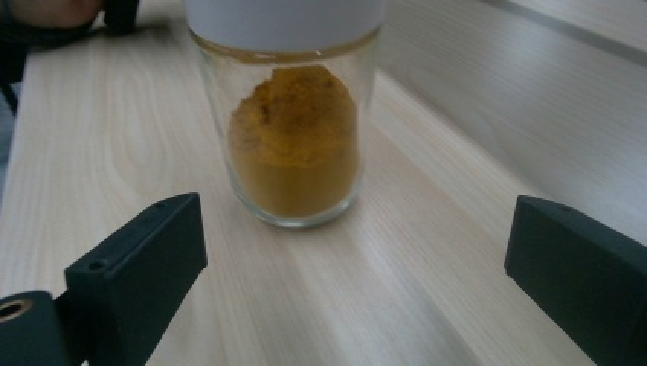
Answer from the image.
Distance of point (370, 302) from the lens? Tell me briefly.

Looking through the camera, point (370, 302) is about 14.4 centimetres away.

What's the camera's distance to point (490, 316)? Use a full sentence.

The distance between the camera and point (490, 316) comes out to 13.9 centimetres.

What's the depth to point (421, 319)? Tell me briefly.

Point (421, 319) sits 13.9 centimetres from the camera.

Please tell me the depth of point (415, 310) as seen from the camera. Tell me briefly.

Point (415, 310) lies at roughly 14.1 centimetres from the camera.

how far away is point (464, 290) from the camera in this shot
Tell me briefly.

The distance from the camera to point (464, 290) is 14.7 centimetres.

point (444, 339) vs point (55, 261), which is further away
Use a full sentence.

Depth comparison of point (444, 339) and point (55, 261): the farther is point (55, 261).

